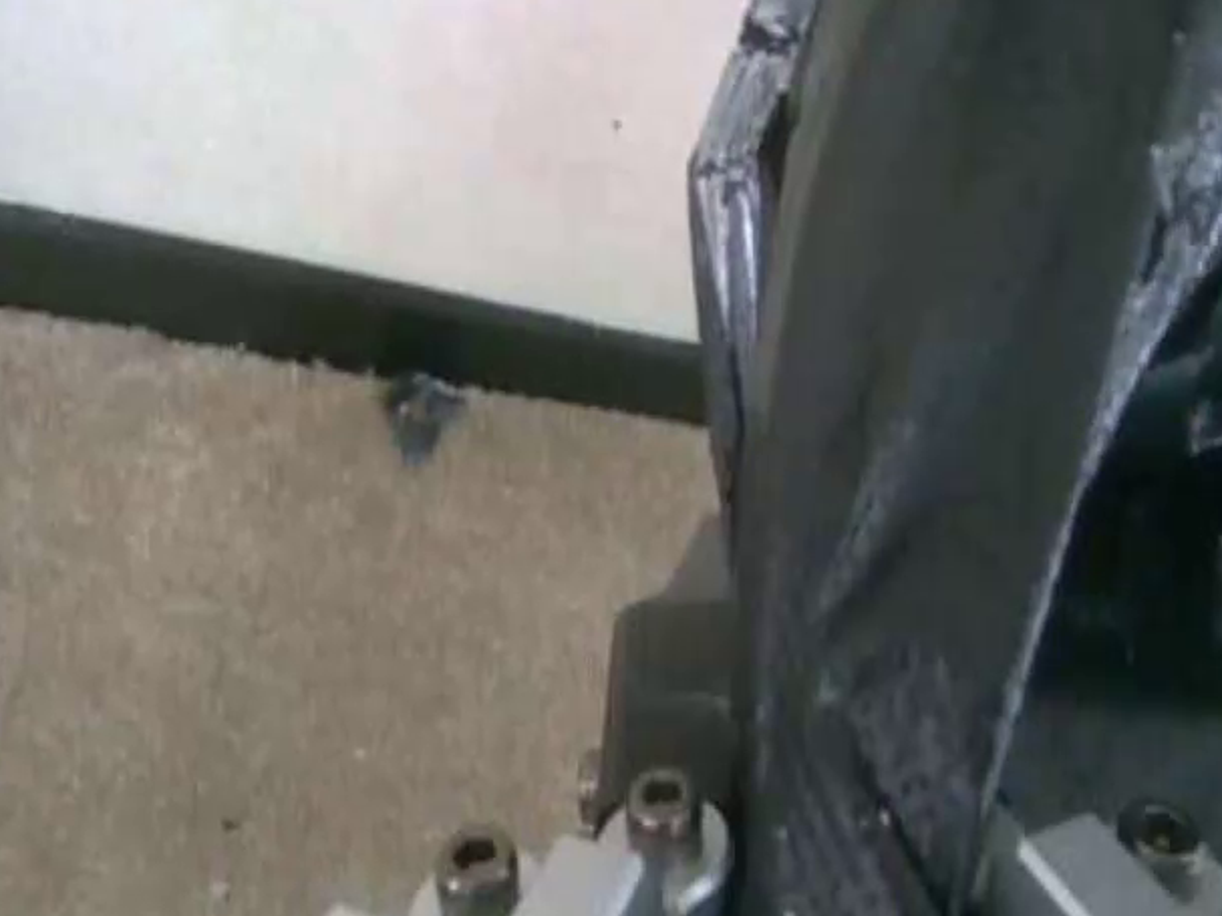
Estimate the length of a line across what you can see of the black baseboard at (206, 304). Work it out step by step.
Actual size ≈ 4.9 cm
Edges: (199, 340), (218, 246)
Apparent size = √((218 - 199)² + (340 - 246)²) = 96 px
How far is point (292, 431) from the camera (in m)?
0.537
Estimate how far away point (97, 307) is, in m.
0.507
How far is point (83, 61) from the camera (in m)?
0.413
